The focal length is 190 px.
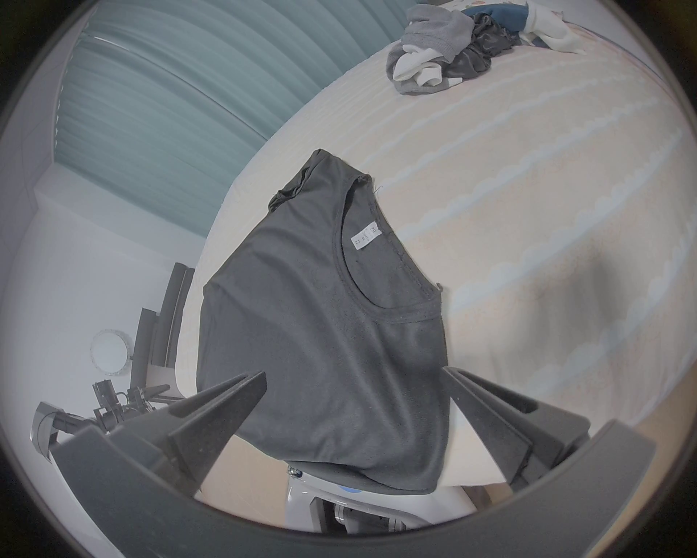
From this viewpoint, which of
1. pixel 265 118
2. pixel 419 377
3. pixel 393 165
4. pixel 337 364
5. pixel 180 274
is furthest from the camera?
pixel 180 274

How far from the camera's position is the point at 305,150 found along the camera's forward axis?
0.418 metres

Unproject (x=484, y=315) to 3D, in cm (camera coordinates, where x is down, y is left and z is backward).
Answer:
(2.4, -9.3, -11.0)

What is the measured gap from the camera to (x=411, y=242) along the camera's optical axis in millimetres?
162

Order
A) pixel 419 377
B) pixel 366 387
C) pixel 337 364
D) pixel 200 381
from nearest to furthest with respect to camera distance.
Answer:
pixel 419 377 → pixel 366 387 → pixel 337 364 → pixel 200 381

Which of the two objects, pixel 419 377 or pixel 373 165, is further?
pixel 373 165

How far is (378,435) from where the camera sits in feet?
0.374

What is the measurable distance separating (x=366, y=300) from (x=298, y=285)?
0.105m

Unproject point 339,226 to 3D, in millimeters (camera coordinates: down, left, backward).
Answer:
(-63, 11, -220)

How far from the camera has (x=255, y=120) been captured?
109.9 centimetres

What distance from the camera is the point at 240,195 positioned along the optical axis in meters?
0.746

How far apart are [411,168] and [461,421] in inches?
9.49

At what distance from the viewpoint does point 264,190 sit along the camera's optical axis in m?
0.489

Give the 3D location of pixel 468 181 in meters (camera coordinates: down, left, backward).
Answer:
(-0.090, -0.112, -0.144)

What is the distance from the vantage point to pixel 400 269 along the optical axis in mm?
156

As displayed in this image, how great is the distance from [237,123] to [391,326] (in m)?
1.821

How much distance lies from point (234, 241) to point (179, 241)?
7.444ft

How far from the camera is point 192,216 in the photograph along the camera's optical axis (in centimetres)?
180.7

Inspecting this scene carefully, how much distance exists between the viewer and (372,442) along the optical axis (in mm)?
114

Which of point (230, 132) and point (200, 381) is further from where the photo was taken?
point (230, 132)

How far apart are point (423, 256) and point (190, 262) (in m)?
2.728

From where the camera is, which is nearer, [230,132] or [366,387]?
[366,387]

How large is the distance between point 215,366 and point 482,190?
52.0 centimetres
